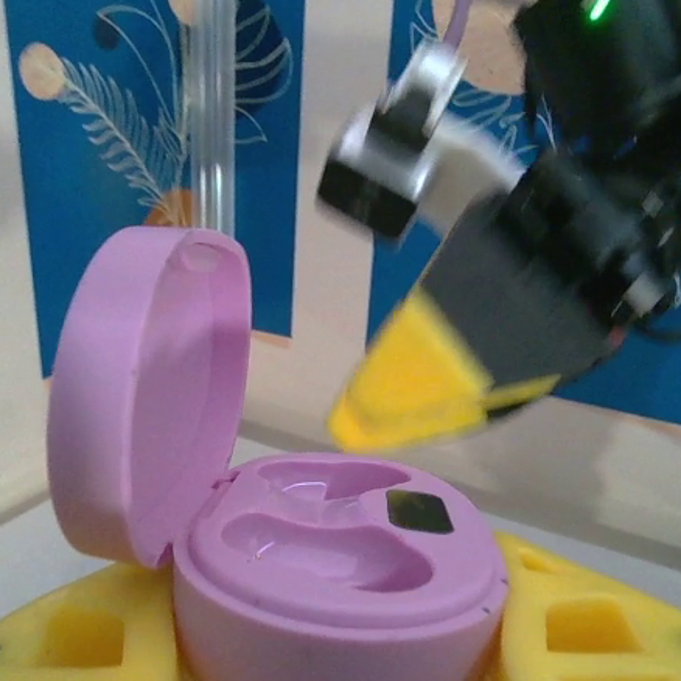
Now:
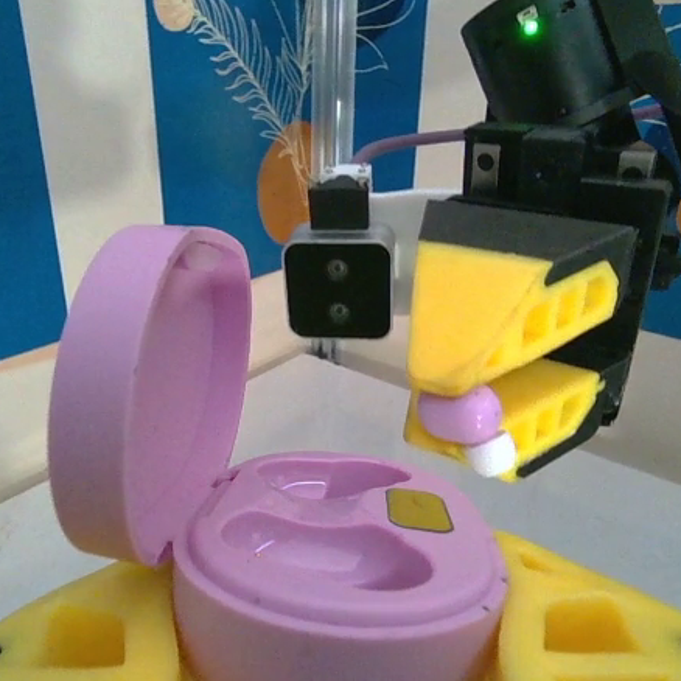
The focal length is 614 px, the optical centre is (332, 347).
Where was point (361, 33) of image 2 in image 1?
[239, 106]
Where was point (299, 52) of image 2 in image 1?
[177, 122]
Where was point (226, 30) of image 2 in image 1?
[100, 99]
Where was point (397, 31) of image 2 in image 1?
[274, 106]
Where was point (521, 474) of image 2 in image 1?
hidden
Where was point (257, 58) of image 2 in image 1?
[133, 127]
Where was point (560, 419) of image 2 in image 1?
hidden
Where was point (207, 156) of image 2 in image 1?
[81, 224]
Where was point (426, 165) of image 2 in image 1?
[307, 232]
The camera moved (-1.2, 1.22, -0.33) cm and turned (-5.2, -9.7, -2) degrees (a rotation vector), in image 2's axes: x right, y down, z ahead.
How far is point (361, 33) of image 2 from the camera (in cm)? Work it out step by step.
Same point in image 1: (239, 106)
Lens distortion: small
Corrected for the turn = (239, 106) rotated by (5.2, 9.7, 2) degrees = (352, 41)
Disparity in x = 352 − 361 = -9 px, too small to triangulate
Depth ≈ 76.7 cm
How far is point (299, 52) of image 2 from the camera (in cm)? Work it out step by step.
Same point in image 1: (177, 122)
Lens distortion: small
Corrected for the turn = (177, 122) rotated by (5.2, 9.7, 2) degrees = (289, 60)
Disparity in x = 289 − 299 = -10 px
Pixels from centre = 289 − 332 = -43 px
Depth = (focal length × move right − pixels from centre × move ahead) / disparity = (614 × (-1.2) − (-43) × (-0.33)) / (-10) = (-736.8 − 14.19) / (-10) = -750.99 / (-10) = 75.1 cm
